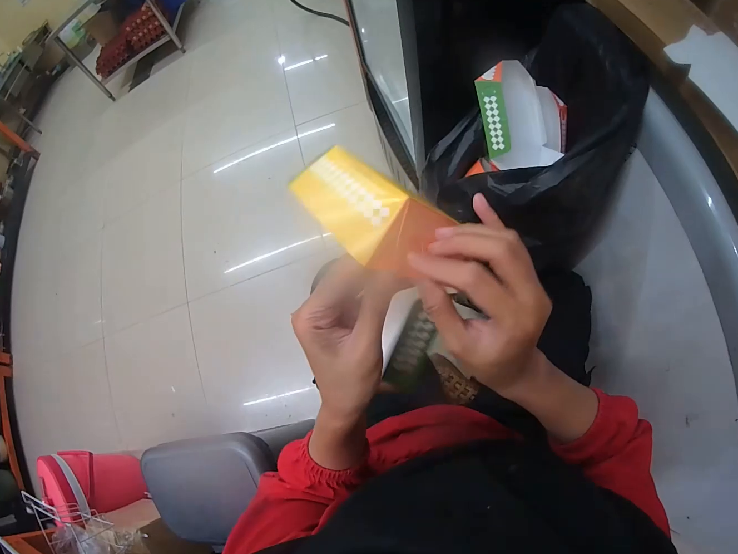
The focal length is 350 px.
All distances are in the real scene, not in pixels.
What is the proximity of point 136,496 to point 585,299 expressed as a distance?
1.49 metres

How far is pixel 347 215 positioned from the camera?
0.661 ft

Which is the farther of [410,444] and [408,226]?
[410,444]

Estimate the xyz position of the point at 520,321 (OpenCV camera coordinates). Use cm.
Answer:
(8.2, 2.5, 17.4)

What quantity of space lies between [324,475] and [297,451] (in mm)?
44

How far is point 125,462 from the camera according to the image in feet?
2.77

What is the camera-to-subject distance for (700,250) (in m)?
0.25

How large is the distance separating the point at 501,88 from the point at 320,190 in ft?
1.00

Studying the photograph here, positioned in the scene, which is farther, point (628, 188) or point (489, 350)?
point (628, 188)

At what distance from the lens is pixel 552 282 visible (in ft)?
1.90

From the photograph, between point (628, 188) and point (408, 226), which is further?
point (628, 188)

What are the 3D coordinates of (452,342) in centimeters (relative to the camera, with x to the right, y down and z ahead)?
(5.1, 4.1, 20.6)

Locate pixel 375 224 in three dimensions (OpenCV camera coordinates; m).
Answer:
(0.004, -0.030, 0.196)

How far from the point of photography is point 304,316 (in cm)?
21.3

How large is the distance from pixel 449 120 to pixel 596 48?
283 mm

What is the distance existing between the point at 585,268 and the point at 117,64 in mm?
2664

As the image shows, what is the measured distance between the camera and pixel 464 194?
401 mm

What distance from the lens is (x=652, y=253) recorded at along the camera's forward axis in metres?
0.34

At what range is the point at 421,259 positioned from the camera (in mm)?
193

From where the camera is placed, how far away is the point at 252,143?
1424 millimetres

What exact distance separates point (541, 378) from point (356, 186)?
199mm
